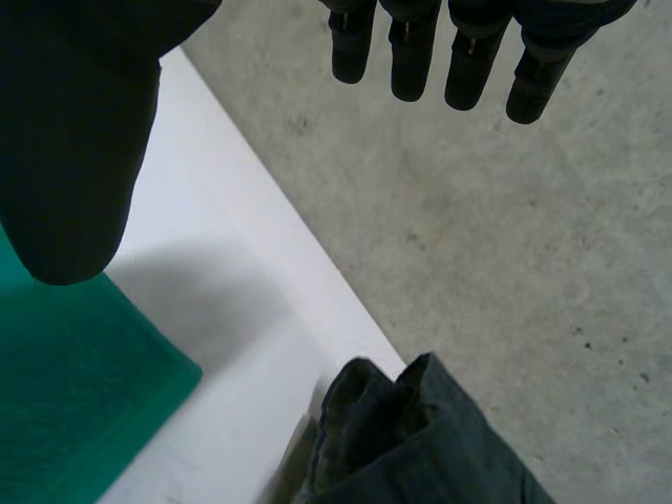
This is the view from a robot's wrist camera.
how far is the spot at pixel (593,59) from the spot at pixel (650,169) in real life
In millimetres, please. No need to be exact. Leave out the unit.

136

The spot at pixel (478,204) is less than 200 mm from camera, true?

No.

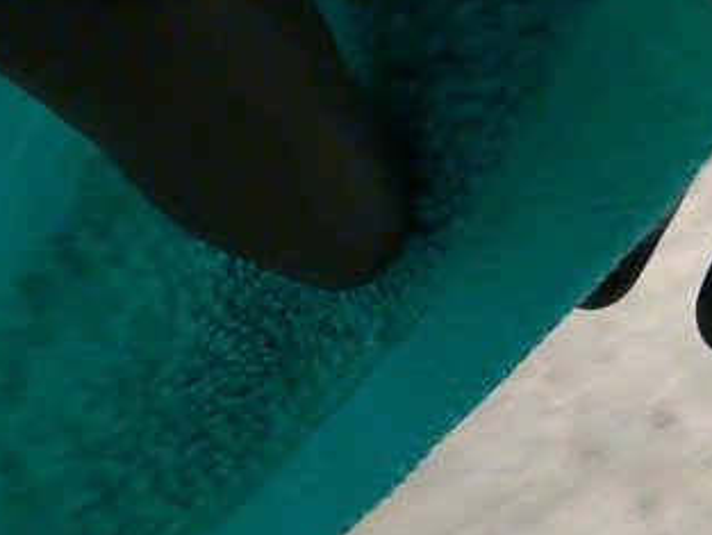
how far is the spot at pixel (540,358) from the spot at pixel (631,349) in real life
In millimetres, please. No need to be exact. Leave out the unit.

63

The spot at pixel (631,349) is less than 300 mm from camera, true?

No.

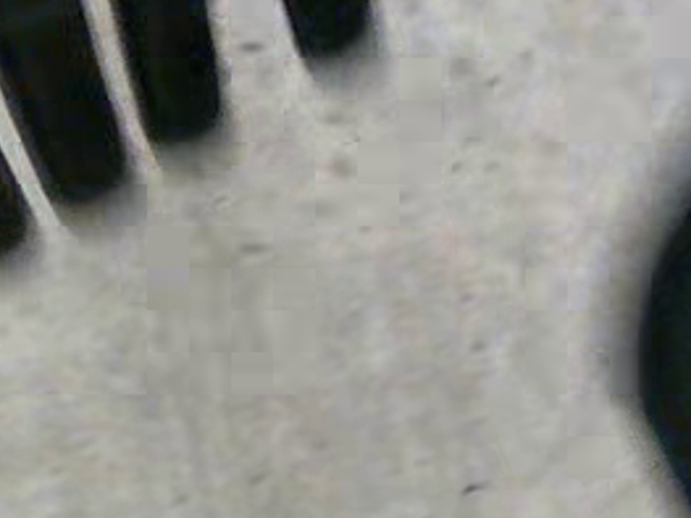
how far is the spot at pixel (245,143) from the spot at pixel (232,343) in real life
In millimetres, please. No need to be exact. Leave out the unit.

107

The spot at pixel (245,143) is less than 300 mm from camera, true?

No.

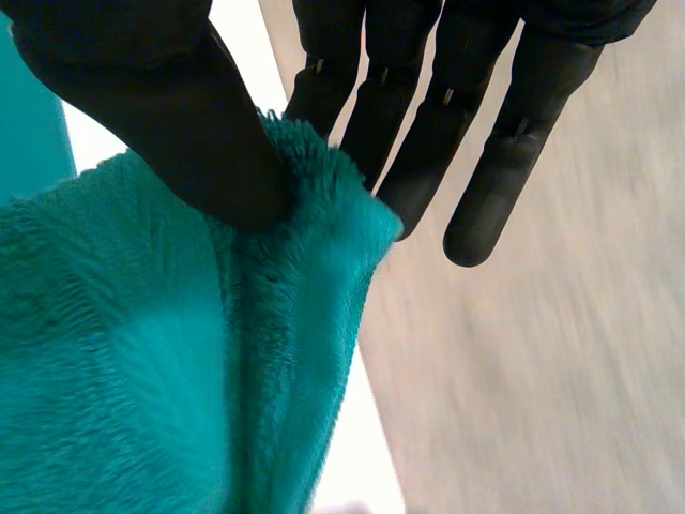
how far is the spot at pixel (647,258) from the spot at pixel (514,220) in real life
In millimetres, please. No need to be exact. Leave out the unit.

151

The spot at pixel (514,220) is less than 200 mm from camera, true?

No.

